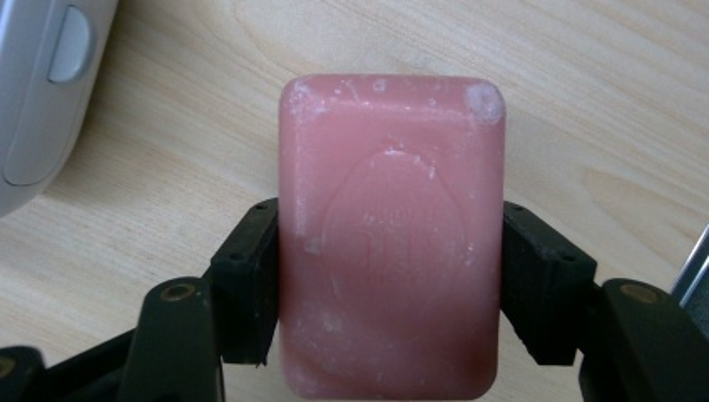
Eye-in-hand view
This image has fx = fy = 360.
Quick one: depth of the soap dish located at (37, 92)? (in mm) Close to 91 mm.
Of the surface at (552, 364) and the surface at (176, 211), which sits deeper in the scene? The more distant is the surface at (176, 211).
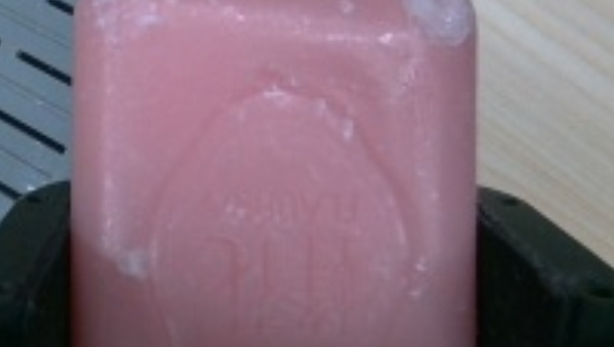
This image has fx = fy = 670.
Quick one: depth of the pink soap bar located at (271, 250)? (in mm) Close to 77 mm.
